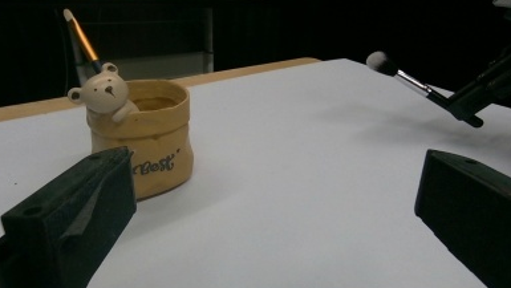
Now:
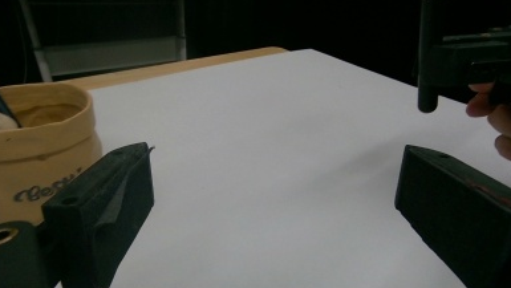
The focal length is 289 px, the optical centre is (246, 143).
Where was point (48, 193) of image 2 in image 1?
[155, 168]
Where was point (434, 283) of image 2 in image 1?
hidden
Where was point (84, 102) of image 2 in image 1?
[180, 95]
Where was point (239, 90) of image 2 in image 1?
[286, 94]
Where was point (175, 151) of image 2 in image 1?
[241, 144]
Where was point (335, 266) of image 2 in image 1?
[402, 237]
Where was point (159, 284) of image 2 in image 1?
[252, 245]
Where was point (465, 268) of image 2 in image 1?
on the gripper
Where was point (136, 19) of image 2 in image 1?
[167, 35]
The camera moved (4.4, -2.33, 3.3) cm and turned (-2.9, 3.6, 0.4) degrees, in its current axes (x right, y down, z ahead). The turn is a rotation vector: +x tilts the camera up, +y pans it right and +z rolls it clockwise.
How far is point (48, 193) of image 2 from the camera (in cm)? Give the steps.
In image 1: (155, 168)
Lens distortion: small
Corrected for the turn = (155, 168) rotated by (2.9, -3.6, -0.4) degrees = (135, 154)
Disparity in x = 135 - 48 = 87 px
Pixels from centre = 135 - 246 = -111 px
Depth = (focal length × move right - pixels from centre × move ahead) / disparity = (289 × 4.4 - (-111) × 3.3) / 87 = (1271.6 - (-366.3)) / 87 = 1637.9 / 87 = 18.8 cm
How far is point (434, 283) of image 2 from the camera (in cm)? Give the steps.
In image 1: hidden, so can't triangulate
Estimated depth ≈ 18.7 cm
